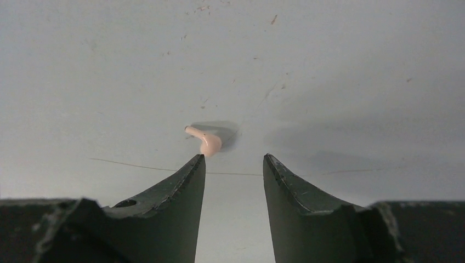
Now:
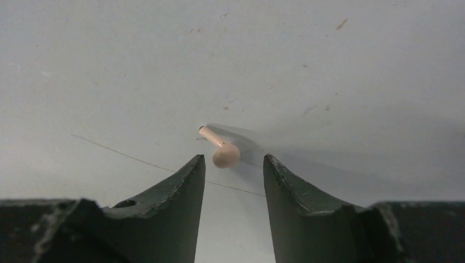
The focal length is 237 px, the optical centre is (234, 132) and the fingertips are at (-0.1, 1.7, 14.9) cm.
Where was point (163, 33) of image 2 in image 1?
[142, 62]
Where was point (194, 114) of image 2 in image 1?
[179, 118]
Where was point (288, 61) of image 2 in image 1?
[241, 57]
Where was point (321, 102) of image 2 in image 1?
[276, 83]
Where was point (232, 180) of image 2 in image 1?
[222, 166]
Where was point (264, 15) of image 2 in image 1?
[213, 28]
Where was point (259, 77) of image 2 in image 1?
[222, 76]
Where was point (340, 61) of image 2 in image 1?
[281, 47]
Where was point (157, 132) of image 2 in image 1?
[154, 140]
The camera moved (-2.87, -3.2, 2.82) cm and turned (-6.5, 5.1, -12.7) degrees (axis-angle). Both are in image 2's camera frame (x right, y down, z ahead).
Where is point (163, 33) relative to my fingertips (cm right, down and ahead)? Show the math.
Same point in image 1: (142, 62)
Lens distortion: small
With the camera's turn undone = (142, 62) rotated by (6.5, -5.1, 12.7) degrees = (134, 6)
Disparity in x = 134 - 163 = -29 px
Pixels from centre = 134 - 234 = -100 px
Depth = (focal length × move right - pixels from centre × move ahead) / disparity = (237 × (-2.87) - (-100) × 2.82) / (-29) = (-680.19 - (-282)) / (-29) = -398.19 / (-29) = 13.7 cm
Right of the camera = (x - centre x) × depth / focal length = (163 - 234) × 13.7 / 237 = -4.1 cm
Down from the camera = (y - centre y) × depth / focal length = (33 - 132) × 13.7 / 237 = -5.7 cm
From the fingertips = (right, down, depth) - fingertips = (-4.1, -5.7, 13.7) - (-0.1, 1.7, 14.9) = (-4.0, -7.4, -1.2) cm
Would the fingertips close on that exact spot? no
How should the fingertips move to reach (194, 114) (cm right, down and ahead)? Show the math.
Same point in image 1: (179, 118)
Lens distortion: small
With the camera's turn undone = (179, 118) rotated by (6.5, -5.1, 12.7) degrees = (163, 76)
Disparity in y = 76 - 114 = -38 px
Pixels from centre = 76 - 132 = -56 px
Depth = (focal length × move down - pixels from centre × move ahead) / disparity = (237 × (-3.2) - (-56) × 2.82) / (-38) = (-758.4 - (-157.92)) / (-38) = -600.48 / (-38) = 15.8 cm
Right of the camera = (x - centre x) × depth / focal length = (194 - 234) × 15.8 / 237 = -2.7 cm
Down from the camera = (y - centre y) × depth / focal length = (114 - 132) × 15.8 / 237 = -1.2 cm
From the fingertips = (right, down, depth) - fingertips = (-2.7, -1.2, 15.8) - (-0.1, 1.7, 14.9) = (-2.6, -2.9, 0.9) cm
Would the fingertips close on that exact spot? no
